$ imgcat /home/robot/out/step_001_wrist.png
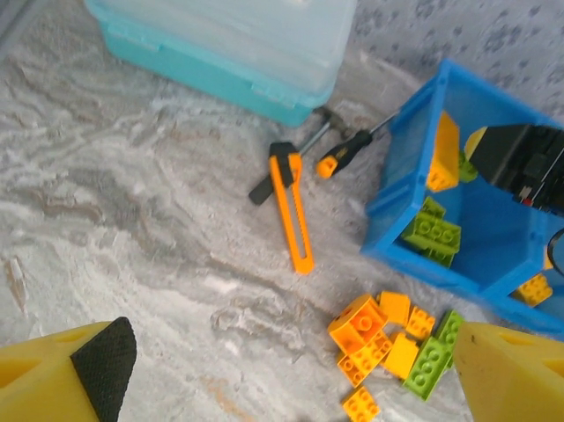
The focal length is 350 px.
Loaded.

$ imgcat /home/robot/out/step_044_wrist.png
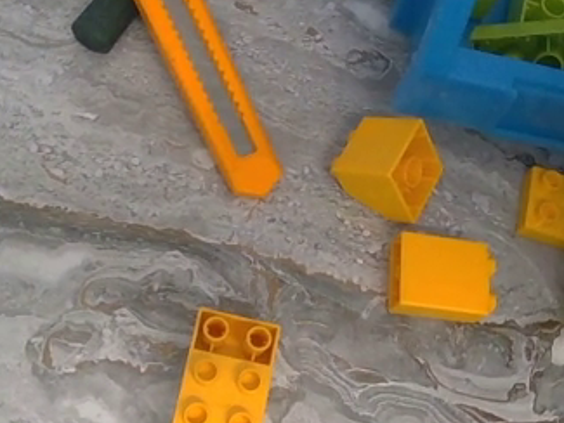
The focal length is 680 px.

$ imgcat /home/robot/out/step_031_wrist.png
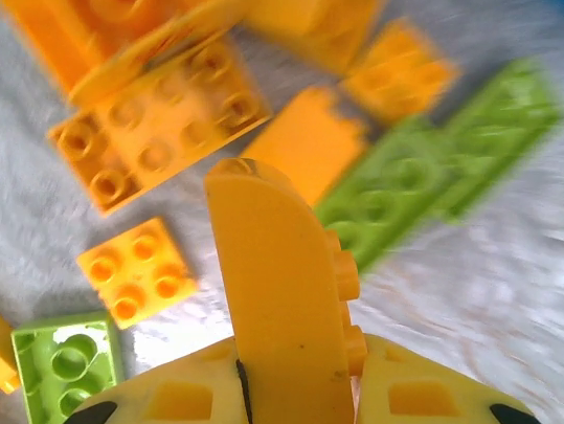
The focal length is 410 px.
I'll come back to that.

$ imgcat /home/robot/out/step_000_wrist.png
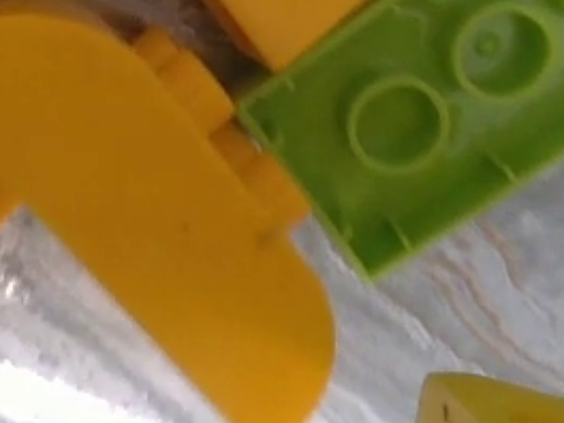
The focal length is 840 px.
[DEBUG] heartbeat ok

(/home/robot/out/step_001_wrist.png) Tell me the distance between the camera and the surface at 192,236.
373 millimeters

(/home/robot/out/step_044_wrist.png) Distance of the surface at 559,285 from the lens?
304 millimeters

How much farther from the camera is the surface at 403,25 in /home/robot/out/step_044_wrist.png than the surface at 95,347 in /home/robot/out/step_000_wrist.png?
208 millimeters

